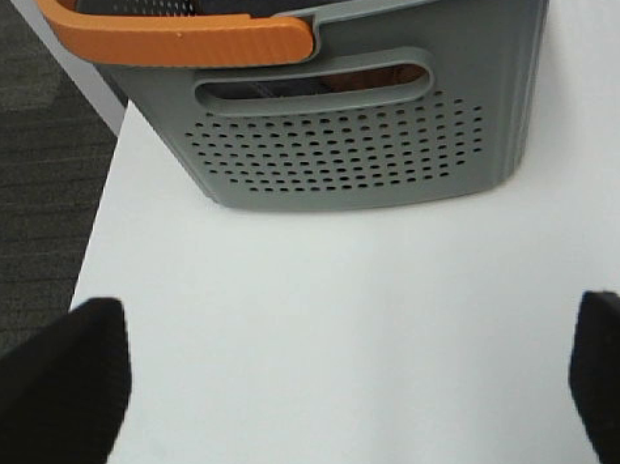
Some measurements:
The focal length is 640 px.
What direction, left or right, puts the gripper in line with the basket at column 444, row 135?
right
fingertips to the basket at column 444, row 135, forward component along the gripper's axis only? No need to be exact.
approximately 25 cm
